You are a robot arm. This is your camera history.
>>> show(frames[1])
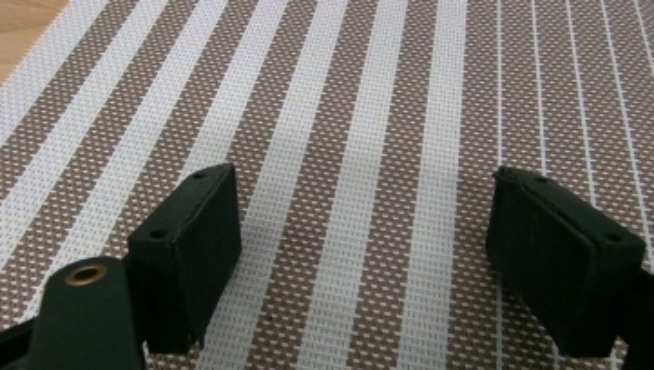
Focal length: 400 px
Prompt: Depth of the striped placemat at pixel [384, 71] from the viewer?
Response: 13.5 centimeters

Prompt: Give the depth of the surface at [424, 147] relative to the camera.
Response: 12.1 centimeters

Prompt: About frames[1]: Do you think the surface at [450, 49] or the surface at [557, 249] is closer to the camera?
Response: the surface at [557, 249]

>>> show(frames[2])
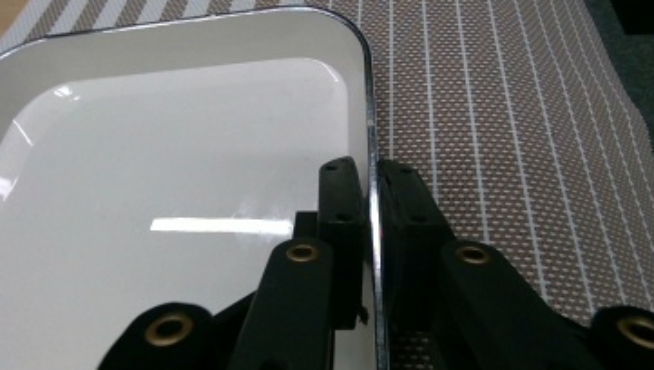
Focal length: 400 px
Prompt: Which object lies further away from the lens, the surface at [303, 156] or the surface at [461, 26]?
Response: the surface at [461, 26]

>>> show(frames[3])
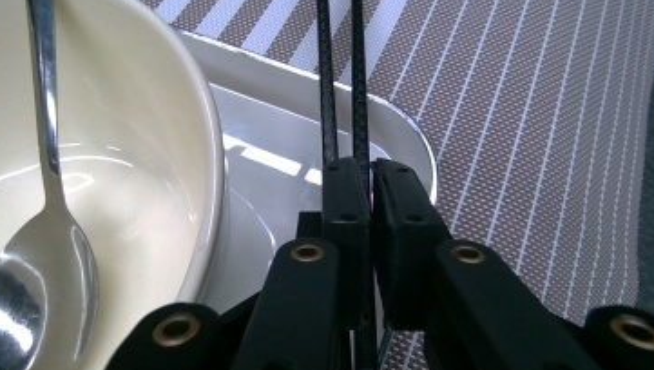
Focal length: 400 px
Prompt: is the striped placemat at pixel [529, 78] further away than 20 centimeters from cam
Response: no

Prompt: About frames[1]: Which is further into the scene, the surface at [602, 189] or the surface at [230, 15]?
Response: the surface at [230, 15]

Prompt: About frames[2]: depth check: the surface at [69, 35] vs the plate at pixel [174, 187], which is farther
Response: the surface at [69, 35]

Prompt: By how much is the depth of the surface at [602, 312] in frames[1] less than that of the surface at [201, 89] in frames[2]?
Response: 8.5 centimeters

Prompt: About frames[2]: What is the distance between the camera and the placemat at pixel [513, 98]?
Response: 13.1 centimeters

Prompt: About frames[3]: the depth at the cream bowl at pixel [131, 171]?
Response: 13.1 centimeters

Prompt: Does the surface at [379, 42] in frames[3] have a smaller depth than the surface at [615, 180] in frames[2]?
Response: no

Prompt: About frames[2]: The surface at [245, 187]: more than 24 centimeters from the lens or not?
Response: no

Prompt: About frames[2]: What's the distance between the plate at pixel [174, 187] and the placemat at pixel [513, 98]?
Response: 11.4 centimeters

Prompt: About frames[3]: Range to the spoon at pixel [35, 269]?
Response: 10.1 centimeters

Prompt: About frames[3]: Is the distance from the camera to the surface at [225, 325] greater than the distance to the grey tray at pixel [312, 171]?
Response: no

